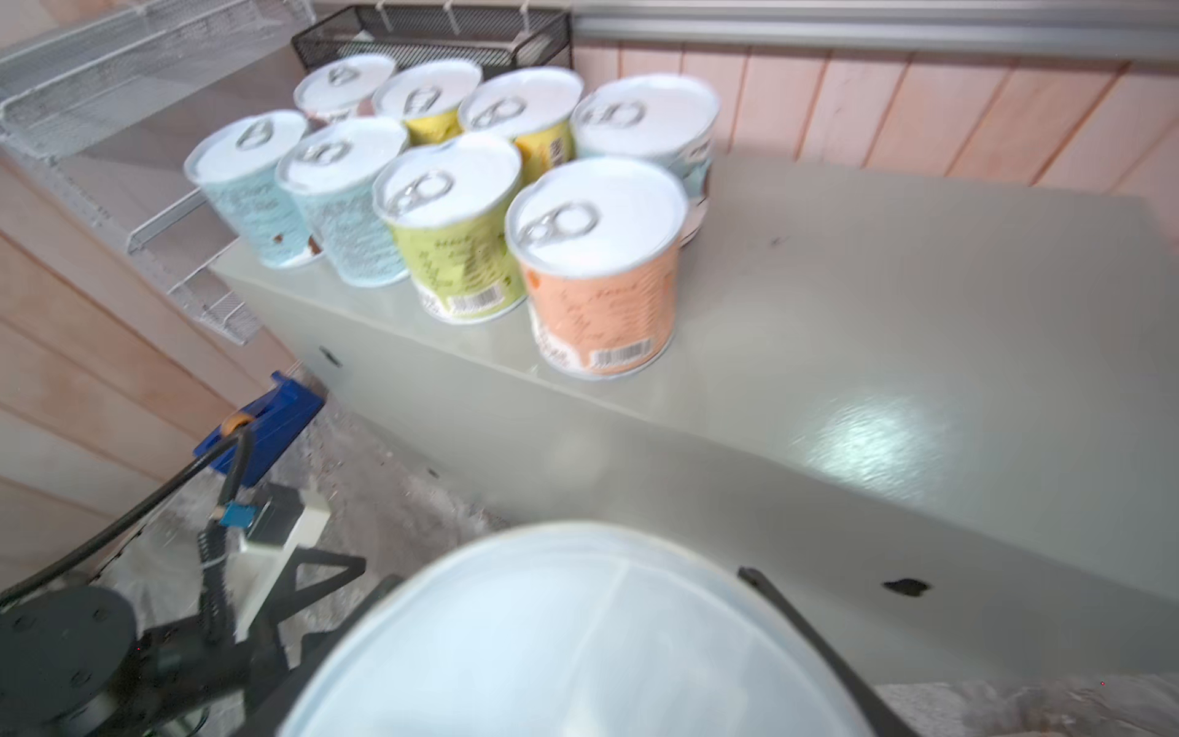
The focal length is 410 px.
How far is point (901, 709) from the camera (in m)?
0.376
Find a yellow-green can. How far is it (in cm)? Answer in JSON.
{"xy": [444, 193], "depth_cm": 19.9}
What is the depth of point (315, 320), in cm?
27.6
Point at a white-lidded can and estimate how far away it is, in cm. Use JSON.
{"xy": [329, 170], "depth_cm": 22.9}
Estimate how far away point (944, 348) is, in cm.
18.3
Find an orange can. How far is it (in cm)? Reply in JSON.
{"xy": [595, 223], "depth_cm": 16.9}
